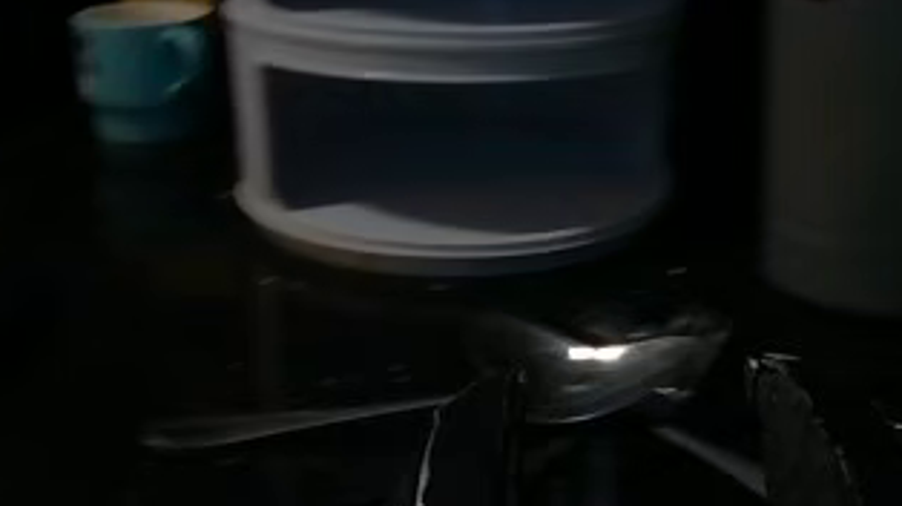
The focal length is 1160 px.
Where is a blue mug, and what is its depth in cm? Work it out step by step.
Position in the image: (142, 50)
Endpoints: (78, 71), (208, 71)
Apparent span = 208 − 78 = 130 px
True span ≈ 8.3 cm
Depth = focal length × true span / apparent span = 1160 × 8.3 / 130 = 74.1 cm
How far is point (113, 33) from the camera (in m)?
0.71
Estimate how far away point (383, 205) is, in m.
0.57
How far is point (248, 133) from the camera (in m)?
0.56
